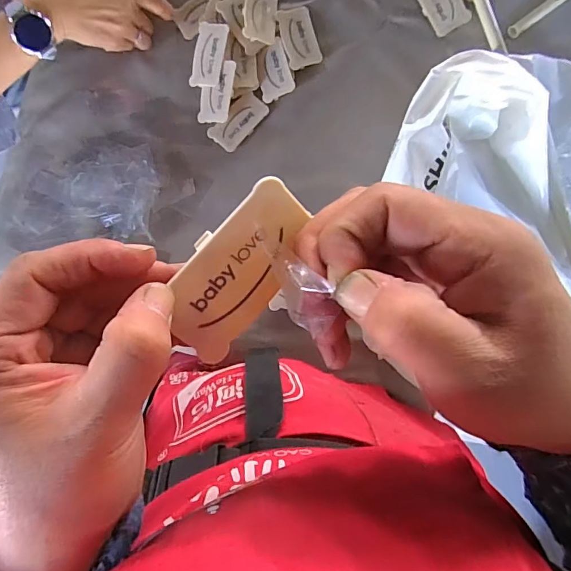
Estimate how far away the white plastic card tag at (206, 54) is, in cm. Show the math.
Opposite edges: (215, 23), (203, 87)
True span ≈ 8.0 cm
Span in the image = √((215 - 203)² + (87 - 23)²) = 65 px
Focal length ≈ 450 px
Distance = focal length × true span / span in the image = 450 × 8.0 / 65 = 55.4 cm
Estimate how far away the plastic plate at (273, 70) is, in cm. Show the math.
Opposite edges: (276, 37), (289, 93)
True span ≈ 7.1 cm
Span in the image = √((289 - 276)² + (93 - 37)²) = 57 px
Distance = focal length × true span / span in the image = 450 × 7.1 / 57 = 56.1 cm
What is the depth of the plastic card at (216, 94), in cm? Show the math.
Opposite edges: (225, 60), (217, 123)
True span ≈ 7.9 cm
Span in the image = √((225 - 217)² + (123 - 60)²) = 64 px
Distance = focal length × true span / span in the image = 450 × 7.9 / 64 = 55.5 cm
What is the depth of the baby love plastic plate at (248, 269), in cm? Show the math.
Opposite edges: (295, 197), (177, 340)
True span ≈ 7.5 cm
Span in the image = √((295 - 177)² + (340 - 197)²) = 185 px
Distance = focal length × true span / span in the image = 450 × 7.5 / 185 = 18.2 cm
